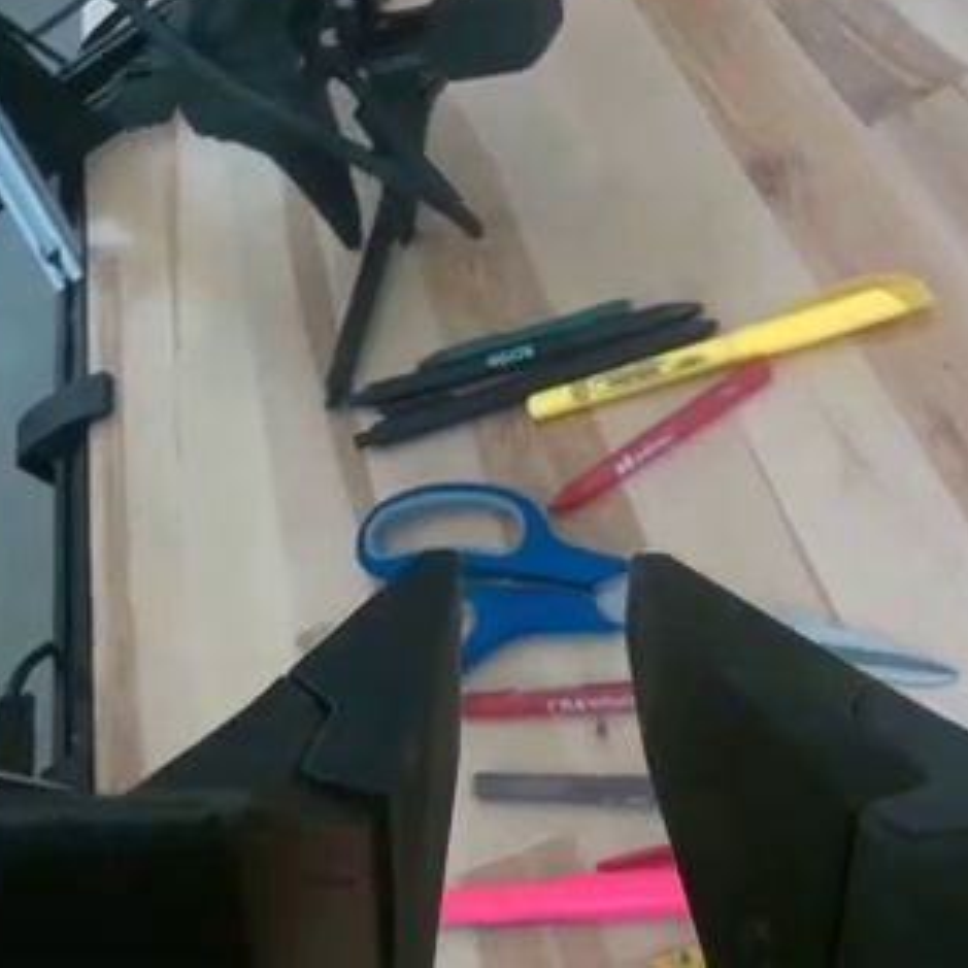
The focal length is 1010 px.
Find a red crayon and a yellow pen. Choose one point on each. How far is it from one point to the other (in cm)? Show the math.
Red crayon: pixel (691, 415), depth ≈ 33.8 cm
Yellow pen: pixel (864, 301), depth ≈ 32.3 cm
Offset across the image ≈ 6.4 cm
Depth offset = 33.8 − 32.3 = 1.5 cm
Straight-line distance = √(offset across the image² + depth offset²) = √(6.4² + 1.5²) = 6.6 cm
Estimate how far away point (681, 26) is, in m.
0.434
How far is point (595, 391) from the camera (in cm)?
35.8
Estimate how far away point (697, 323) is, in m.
0.353
